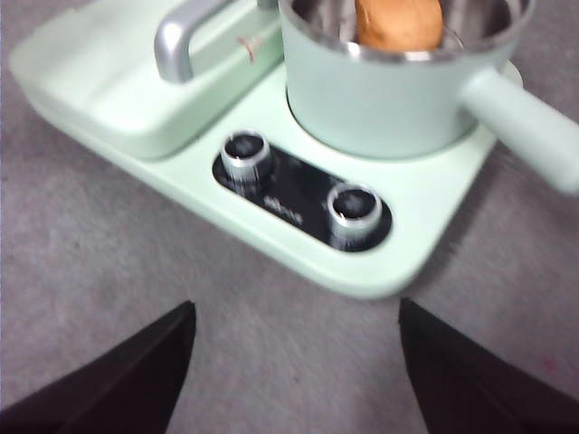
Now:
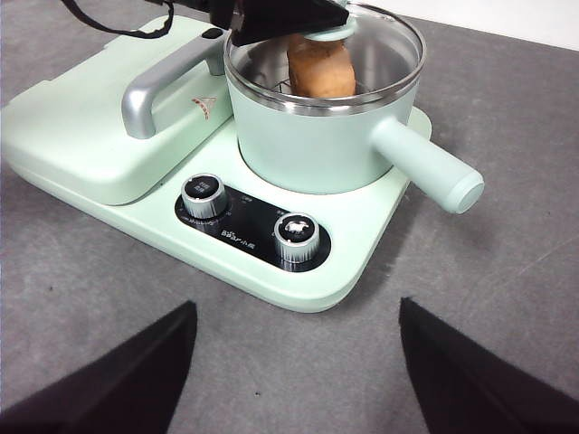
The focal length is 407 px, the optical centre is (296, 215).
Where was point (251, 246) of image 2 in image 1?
[298, 218]
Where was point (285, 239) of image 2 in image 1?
[338, 213]
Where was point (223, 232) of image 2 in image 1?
[266, 200]
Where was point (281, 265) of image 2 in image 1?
[332, 242]
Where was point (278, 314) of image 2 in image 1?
[322, 293]
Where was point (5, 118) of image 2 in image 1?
[28, 53]
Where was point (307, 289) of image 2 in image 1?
[361, 274]
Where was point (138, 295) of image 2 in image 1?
[170, 259]
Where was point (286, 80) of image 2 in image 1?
[349, 19]
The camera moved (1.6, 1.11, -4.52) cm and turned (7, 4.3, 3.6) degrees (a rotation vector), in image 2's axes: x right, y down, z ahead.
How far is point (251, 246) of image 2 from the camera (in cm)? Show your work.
Match in image 1: (298, 218)
Lens distortion: small
Without the rotation = (298, 218) rotated by (-7, -4.3, -3.6) degrees = (269, 269)
Disparity in y = 269 − 246 = 23 px
Pixels from centre = 269 − 215 = 54 px
Depth = (focal length × move down − pixels from centre × move ahead) / disparity = (407 × 1.11 − 54 × (-4.52)) / 23 = (451.77 − (-244.08)) / 23 = 695.85 / 23 = 30.3 cm
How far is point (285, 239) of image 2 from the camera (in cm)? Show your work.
Match in image 1: (338, 213)
Lens distortion: small
Without the rotation = (338, 213) rotated by (-7, -4.3, -3.6) degrees = (309, 261)
Disparity in x = 309 − 285 = 24 px
Pixels from centre = 309 − 296 = 13 px
Depth = (focal length × move right − pixels from centre × move ahead) / disparity = (407 × 1.6 − 13 × (-4.52)) / 24 = (651.2 − (-58.76)) / 24 = 709.96 / 24 = 29.6 cm
